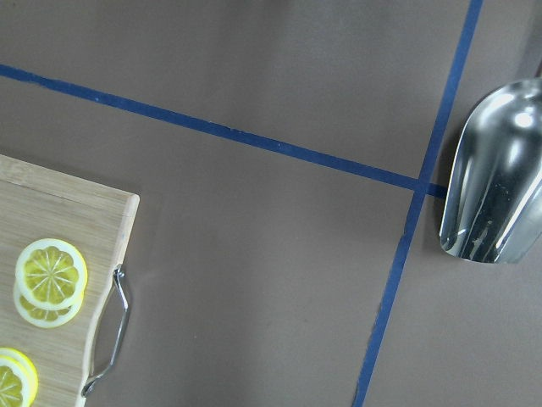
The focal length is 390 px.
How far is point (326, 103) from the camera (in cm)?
33.6
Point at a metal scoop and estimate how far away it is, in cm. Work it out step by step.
Location: (492, 220)
Endpoints: (490, 93), (490, 262)
Size in the image = 262 - 93 = 169 px
True size: about 13.4 cm
Depth = focal length * true size / size in the image = 390 * 13.4 / 169 = 30.9 cm
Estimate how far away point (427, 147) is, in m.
0.335
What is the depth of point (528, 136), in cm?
30.4
